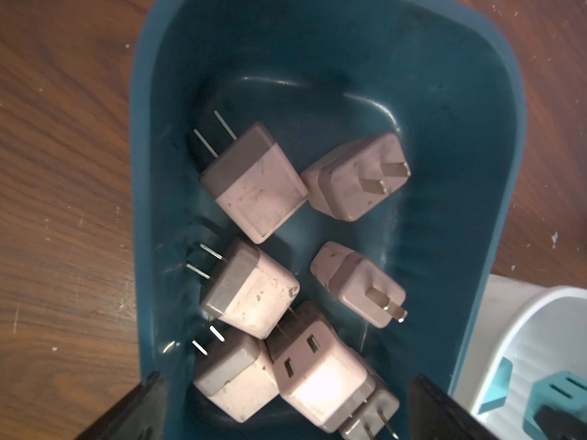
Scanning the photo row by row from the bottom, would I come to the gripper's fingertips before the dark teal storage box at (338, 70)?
yes
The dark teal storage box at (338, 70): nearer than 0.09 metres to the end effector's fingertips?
no
